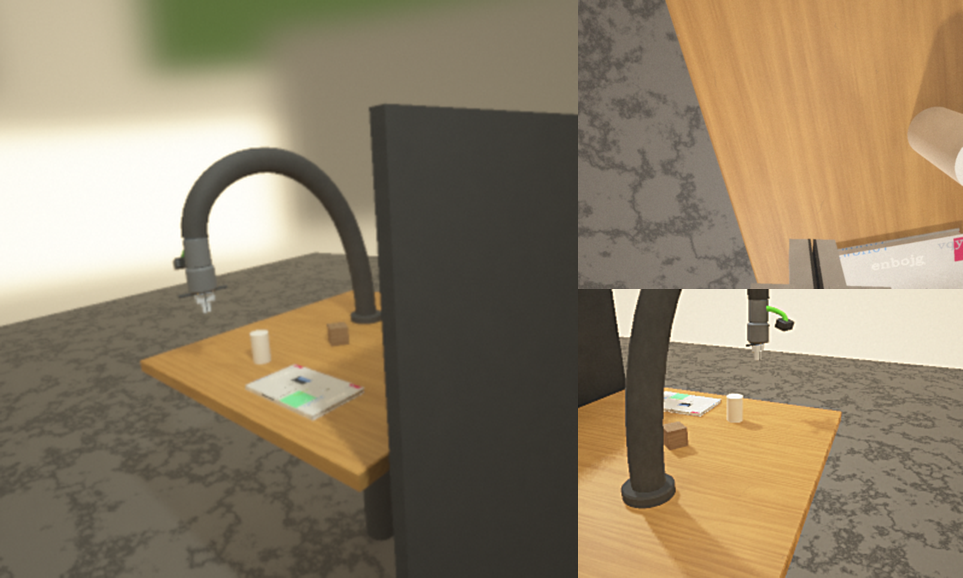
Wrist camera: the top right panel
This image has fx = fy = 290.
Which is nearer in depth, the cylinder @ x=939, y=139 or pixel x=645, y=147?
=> cylinder @ x=939, y=139
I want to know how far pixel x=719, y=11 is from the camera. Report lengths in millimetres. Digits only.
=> 214
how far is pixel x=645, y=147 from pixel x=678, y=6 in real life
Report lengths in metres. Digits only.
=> 0.87
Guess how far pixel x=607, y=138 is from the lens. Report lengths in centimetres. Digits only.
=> 99
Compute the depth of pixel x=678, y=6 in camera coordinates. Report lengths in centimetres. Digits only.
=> 21
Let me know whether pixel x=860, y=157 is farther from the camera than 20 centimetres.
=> Yes
